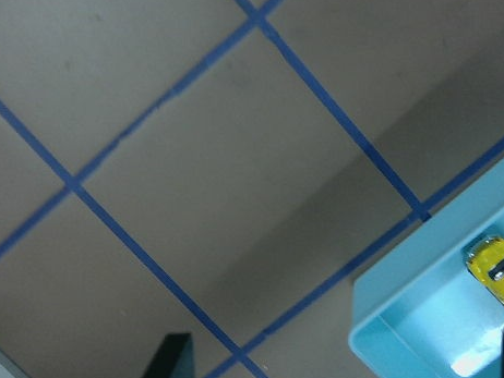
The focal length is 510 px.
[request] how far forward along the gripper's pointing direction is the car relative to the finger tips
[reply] 30.6 cm more.
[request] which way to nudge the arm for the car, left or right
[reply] The answer is right.
